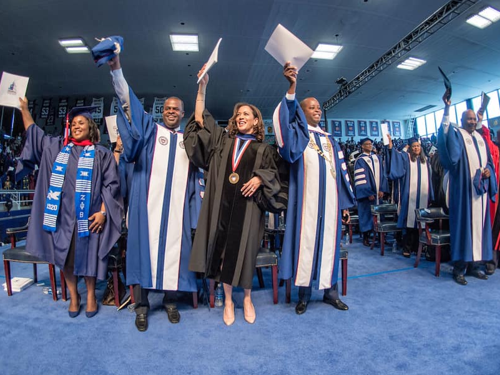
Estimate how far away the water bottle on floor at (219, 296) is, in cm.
253.7
